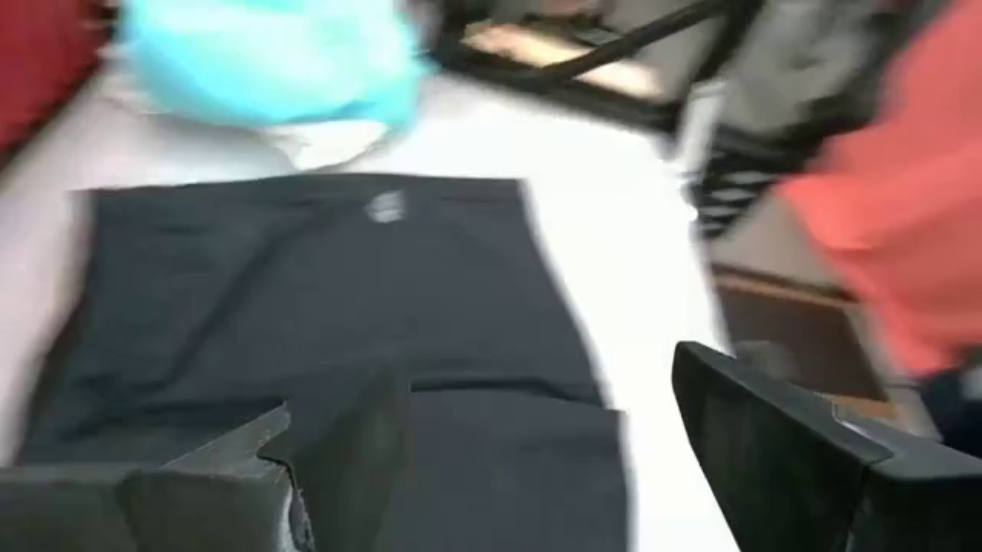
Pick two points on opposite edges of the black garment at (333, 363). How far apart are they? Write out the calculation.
Actual size ≈ 43.9 cm
Opposite edges: (46, 363), (588, 363)
Apparent size = 588 - 46 = 542 px
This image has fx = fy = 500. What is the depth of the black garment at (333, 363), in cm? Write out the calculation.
Depth = focal length * actual size / apparent size = 500 * 43.9 / 542 = 40.5 cm
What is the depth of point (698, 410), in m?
0.094
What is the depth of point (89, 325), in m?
0.369
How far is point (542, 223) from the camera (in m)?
0.604
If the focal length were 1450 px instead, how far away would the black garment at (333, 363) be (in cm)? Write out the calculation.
Depth = focal length * actual size / apparent size = 1450 * 43.9 / 542 = 117.4 cm
